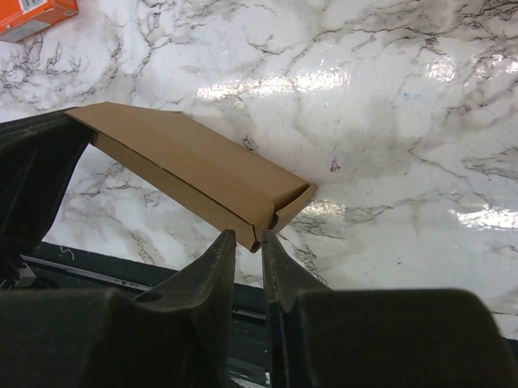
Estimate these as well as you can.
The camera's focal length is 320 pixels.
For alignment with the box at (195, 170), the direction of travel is left.
